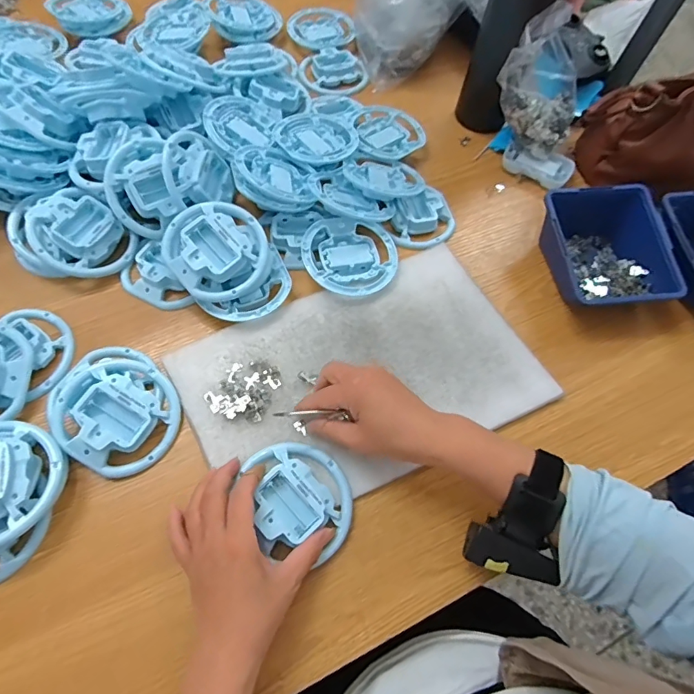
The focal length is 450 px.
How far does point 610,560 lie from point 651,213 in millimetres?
387

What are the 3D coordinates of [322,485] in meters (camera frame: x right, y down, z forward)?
(-0.021, 0.119, 0.382)

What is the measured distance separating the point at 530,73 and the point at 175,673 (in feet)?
2.409

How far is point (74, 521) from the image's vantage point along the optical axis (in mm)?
372

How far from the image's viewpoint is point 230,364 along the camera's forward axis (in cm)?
44.0

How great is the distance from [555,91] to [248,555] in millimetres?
648

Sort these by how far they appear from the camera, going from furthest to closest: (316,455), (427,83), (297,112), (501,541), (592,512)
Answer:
1. (427,83)
2. (297,112)
3. (316,455)
4. (501,541)
5. (592,512)

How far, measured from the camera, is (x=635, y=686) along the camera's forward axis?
0.232m

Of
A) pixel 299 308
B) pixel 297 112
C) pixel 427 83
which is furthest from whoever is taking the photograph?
pixel 427 83

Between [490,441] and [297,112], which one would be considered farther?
[297,112]

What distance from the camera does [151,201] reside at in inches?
18.36

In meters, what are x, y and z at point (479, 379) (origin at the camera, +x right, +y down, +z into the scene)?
(0.134, 0.034, 0.457)

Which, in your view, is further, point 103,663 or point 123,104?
point 123,104

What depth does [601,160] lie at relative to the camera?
22.61 inches

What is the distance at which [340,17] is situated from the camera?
2.317ft

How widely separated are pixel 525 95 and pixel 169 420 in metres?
0.563

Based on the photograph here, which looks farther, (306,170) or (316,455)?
(306,170)

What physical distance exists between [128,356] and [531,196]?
521 millimetres

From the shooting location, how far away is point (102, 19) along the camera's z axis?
64.2 cm

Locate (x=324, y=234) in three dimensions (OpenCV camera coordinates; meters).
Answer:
(-0.026, -0.127, 0.507)

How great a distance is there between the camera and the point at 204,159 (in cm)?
48.4

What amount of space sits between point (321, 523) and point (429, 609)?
11.1cm

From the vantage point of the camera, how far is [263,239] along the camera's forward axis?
0.465 metres
